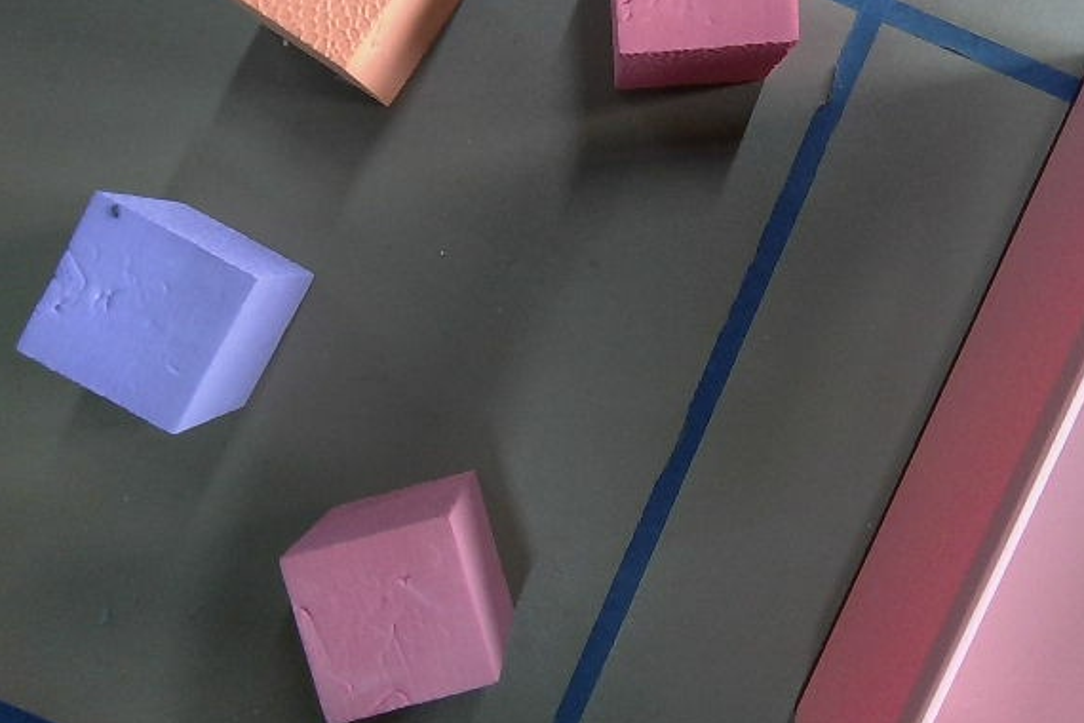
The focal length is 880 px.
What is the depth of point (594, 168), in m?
0.344
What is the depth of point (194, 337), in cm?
28.7
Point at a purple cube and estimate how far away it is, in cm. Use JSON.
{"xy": [162, 312], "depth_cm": 28.7}
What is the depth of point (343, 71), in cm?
29.3
